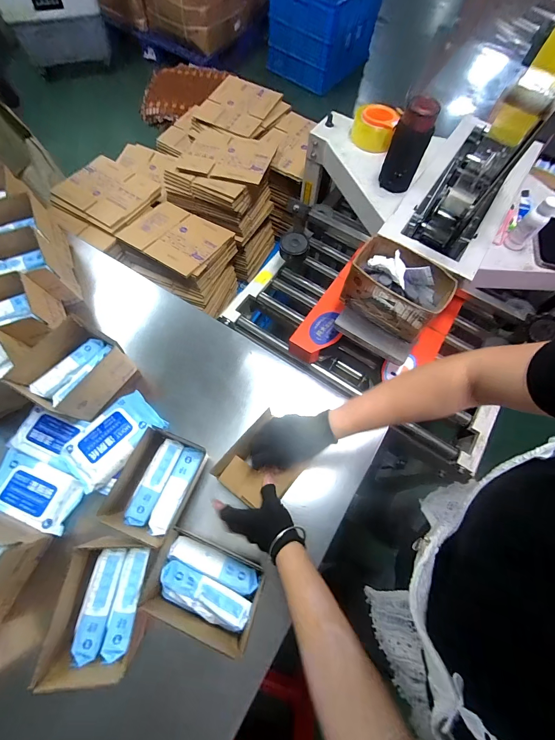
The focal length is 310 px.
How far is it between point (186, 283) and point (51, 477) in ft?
1.957

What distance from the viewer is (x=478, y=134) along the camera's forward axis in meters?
0.856

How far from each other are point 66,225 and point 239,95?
0.785 meters

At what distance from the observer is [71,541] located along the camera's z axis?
0.622m

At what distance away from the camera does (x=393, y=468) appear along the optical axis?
116.6cm

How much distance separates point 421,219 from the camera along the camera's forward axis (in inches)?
28.55

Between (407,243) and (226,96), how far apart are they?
3.318ft

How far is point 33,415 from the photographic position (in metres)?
0.659

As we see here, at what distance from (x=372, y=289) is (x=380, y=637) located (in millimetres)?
584

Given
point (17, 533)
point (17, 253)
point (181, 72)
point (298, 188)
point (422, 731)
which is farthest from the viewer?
point (181, 72)

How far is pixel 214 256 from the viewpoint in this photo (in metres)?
0.929

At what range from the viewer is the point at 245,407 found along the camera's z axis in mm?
737

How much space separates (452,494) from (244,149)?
1.111 meters

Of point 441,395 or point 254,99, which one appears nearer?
point 441,395

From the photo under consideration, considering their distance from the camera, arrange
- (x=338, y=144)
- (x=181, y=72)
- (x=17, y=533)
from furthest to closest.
(x=181, y=72) > (x=338, y=144) > (x=17, y=533)

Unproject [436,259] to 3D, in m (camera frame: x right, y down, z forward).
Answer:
(0.329, -0.229, 0.646)

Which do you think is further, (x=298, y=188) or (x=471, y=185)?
(x=298, y=188)

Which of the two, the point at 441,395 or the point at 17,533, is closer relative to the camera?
the point at 441,395

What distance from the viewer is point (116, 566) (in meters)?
0.496

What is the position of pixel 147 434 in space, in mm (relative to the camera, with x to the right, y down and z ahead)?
(-226, 112, 542)

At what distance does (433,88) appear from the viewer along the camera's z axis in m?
1.697

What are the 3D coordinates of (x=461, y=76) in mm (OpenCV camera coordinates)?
(990, -1575, 1677)

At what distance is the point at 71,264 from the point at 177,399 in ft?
1.667
